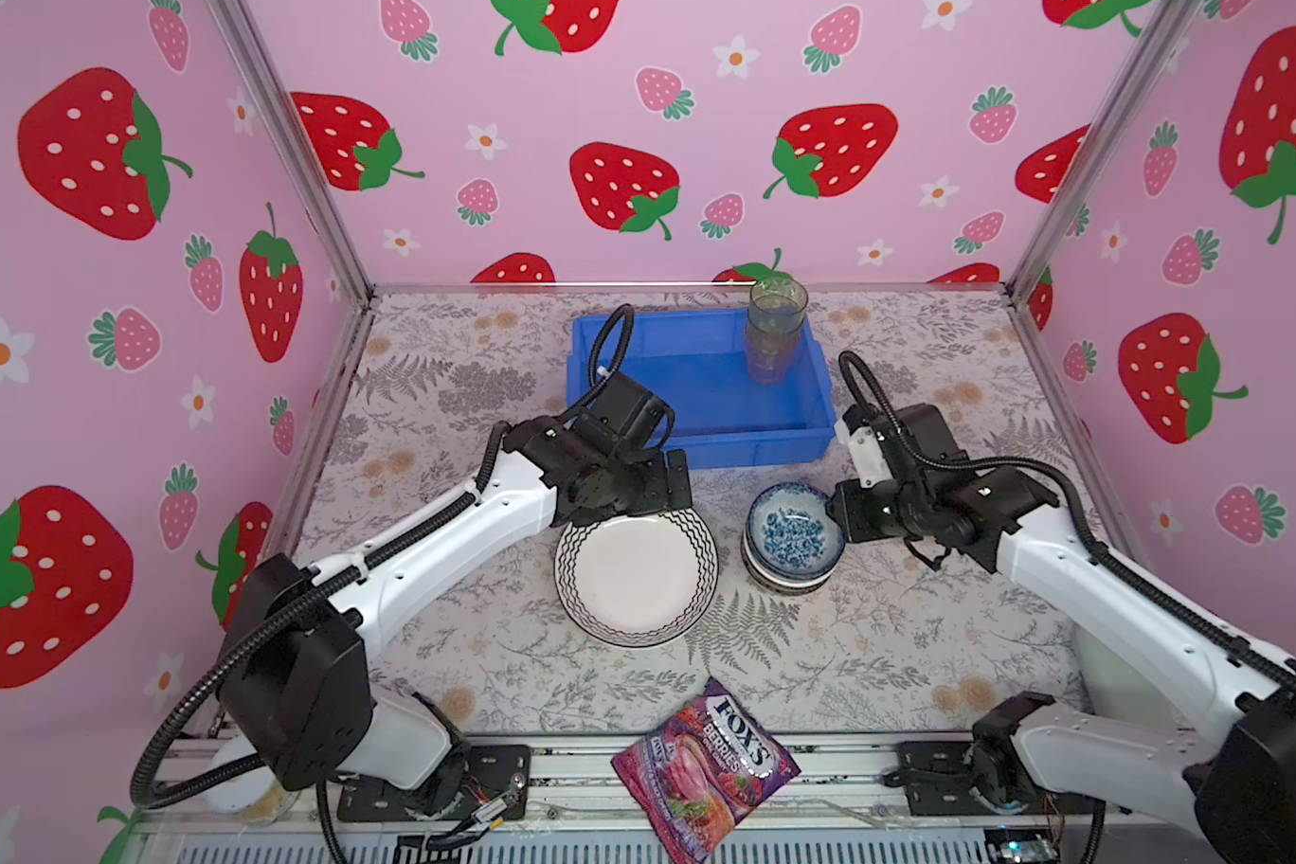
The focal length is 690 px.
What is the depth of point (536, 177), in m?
1.109
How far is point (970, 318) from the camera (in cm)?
120.6
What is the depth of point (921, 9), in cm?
90.6
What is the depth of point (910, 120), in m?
1.039
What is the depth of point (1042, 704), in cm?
66.8
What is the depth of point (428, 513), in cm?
50.5
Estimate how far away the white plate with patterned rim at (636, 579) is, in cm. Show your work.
Physical span ≈ 20.8 cm
Edge pixels: (553, 579), (719, 579)
Span in the image = 719 − 553 = 166 px
Depth = focal length × physical span / span in the image = 690 × 20.8 / 166 = 86.5 cm
